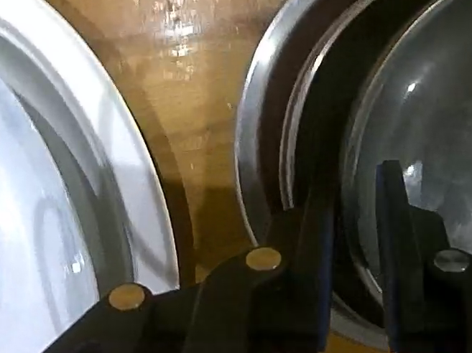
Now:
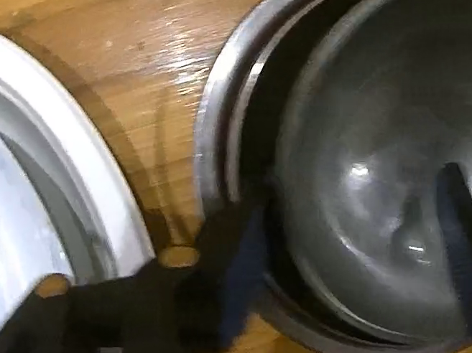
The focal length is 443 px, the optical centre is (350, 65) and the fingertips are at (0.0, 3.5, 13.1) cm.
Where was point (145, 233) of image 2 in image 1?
[163, 203]
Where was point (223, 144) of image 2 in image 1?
[274, 123]
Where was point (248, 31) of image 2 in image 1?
[299, 3]
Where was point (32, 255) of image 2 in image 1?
[38, 223]
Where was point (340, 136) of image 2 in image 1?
[400, 127]
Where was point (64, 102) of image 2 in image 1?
[84, 59]
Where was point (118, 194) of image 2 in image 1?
[138, 160]
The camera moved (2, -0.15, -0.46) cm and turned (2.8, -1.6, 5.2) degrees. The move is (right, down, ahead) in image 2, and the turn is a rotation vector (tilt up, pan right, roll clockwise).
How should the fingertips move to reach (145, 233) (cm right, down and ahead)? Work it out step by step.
Same point in image 1: (163, 203)
Lens distortion: too large to triangulate
Depth ≈ 14.7 cm
Right of the camera ≈ -7.8 cm
Down from the camera ≈ 6.4 cm
Offset = (right, down, depth) - fingertips = (-7.8, 6.4, 14.7) - (0.0, 3.5, 13.1) = (-7.8, 2.9, 1.6) cm
Between the fingers? no
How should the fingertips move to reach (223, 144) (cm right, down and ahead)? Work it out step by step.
Same point in image 1: (274, 123)
Lens distortion: small
With the camera's turn undone = (274, 123) rotated by (-2.8, 1.6, -5.2) degrees = (293, 151)
Parallax in x = 293 - 223 = 70 px
Pixels from centre = 293 - 350 = -57 px
Depth = (focal length × move right - pixels from centre × move ahead) / parallax = (443 × 2 - (-57) × (-0.46)) / 70 = (886 - 26.22) / 70 = 859.78 / 70 = 12.3 cm
Right of the camera ≈ -3.7 cm
Down from the camera ≈ 2.3 cm
Offset = (right, down, depth) - fingertips = (-3.7, 2.3, 12.3) - (0.0, 3.5, 13.1) = (-3.7, -1.2, -0.8) cm
Between the fingers? maybe
